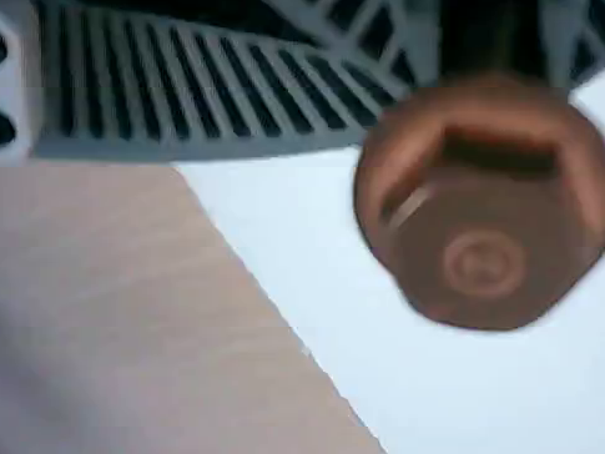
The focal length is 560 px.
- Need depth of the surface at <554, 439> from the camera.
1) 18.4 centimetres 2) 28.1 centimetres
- 2
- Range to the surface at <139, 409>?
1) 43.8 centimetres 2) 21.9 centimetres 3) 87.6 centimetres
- 2
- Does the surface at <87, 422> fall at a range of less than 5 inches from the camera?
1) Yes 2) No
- 2
